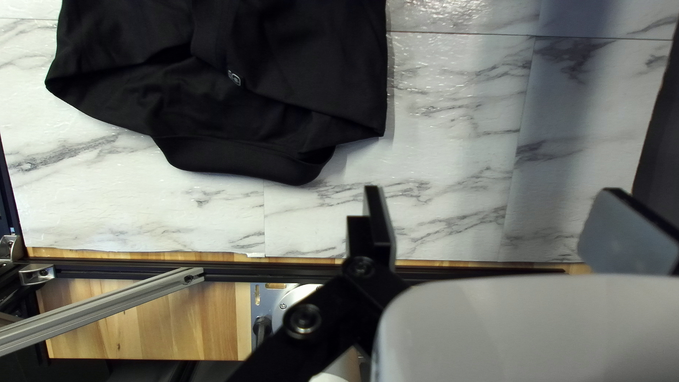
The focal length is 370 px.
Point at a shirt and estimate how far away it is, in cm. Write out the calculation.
Location: (283, 77)
Edge pixels: (51, 92), (387, 92)
Size in the image = 387 - 51 = 336 px
Physical size ≈ 36.1 cm
Depth = focal length · physical size / size in the image = 370 · 36.1 / 336 = 39.8 cm
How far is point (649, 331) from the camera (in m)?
0.07
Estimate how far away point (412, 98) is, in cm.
43.4
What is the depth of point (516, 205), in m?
0.47
